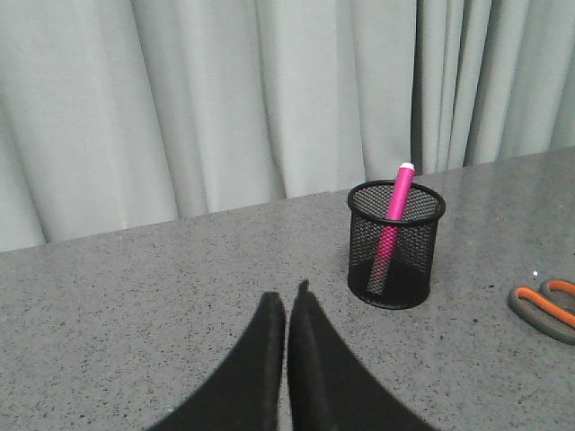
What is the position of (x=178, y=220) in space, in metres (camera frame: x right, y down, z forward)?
(-0.143, 0.030, 0.580)

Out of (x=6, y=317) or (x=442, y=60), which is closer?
(x=6, y=317)

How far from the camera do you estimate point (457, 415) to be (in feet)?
1.042

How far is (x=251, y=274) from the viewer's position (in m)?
0.472

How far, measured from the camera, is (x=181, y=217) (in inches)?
23.65

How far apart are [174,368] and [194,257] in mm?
160

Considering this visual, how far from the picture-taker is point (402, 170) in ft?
1.398

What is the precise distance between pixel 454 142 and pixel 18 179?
63.1 centimetres

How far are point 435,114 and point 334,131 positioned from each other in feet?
0.601

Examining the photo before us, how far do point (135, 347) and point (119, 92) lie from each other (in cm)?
26.5

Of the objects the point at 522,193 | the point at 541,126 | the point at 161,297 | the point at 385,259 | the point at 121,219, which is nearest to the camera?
the point at 385,259

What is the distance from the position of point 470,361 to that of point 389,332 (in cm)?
6.7

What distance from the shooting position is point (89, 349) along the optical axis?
38.0cm

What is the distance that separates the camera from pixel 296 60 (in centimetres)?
55.7

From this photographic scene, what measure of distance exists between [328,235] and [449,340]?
0.197 m

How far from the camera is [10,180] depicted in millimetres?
500

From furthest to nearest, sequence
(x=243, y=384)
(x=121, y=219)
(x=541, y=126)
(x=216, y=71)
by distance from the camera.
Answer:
(x=541, y=126)
(x=121, y=219)
(x=216, y=71)
(x=243, y=384)

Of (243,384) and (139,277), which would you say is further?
(139,277)

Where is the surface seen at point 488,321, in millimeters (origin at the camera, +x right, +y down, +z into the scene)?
(180, 112, 402)

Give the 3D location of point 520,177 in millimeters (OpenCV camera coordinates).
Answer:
(356, -31, 684)

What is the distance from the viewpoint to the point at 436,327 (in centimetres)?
39.7

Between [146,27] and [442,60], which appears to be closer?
[146,27]

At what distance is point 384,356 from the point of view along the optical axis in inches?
14.46
